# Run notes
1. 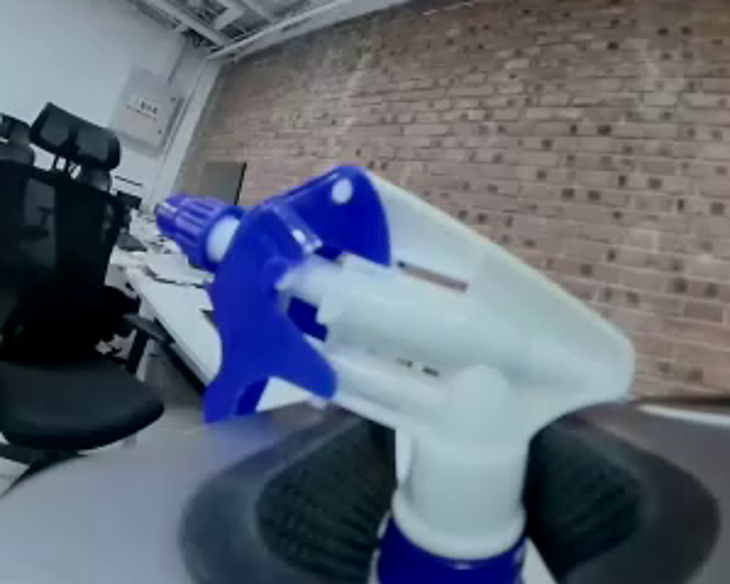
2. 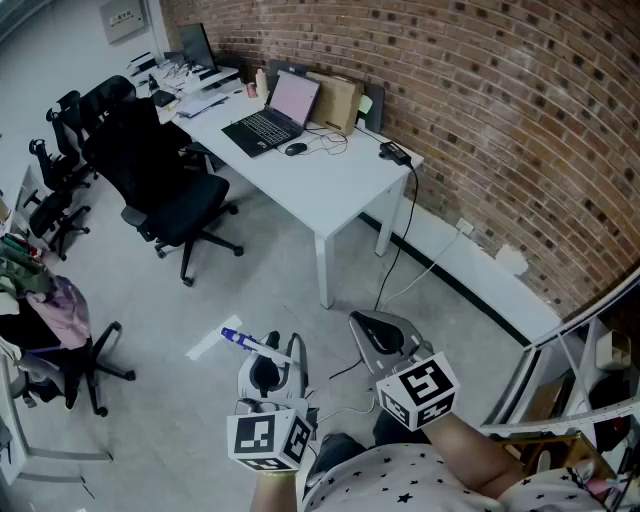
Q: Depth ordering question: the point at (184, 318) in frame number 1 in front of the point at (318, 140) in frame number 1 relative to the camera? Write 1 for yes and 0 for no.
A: 1
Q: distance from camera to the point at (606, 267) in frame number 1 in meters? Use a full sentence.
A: From the look of it, the point at (606, 267) in frame number 1 is 0.930 metres from the camera.
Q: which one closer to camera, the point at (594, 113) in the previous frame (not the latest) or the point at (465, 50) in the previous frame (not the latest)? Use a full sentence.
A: In the comparison between the point at (594, 113) in the previous frame (not the latest) and the point at (465, 50) in the previous frame (not the latest), the closer to the camera is the point at (594, 113) in the previous frame (not the latest).
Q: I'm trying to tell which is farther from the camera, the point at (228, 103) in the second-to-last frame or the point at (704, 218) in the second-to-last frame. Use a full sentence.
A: Of the point at (228, 103) in the second-to-last frame and the point at (704, 218) in the second-to-last frame, the more remote from the camera is the point at (228, 103) in the second-to-last frame.
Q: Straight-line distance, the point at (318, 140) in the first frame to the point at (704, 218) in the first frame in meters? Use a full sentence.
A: The distance from the point at (318, 140) in the first frame to the point at (704, 218) in the first frame is 1.760 metres.
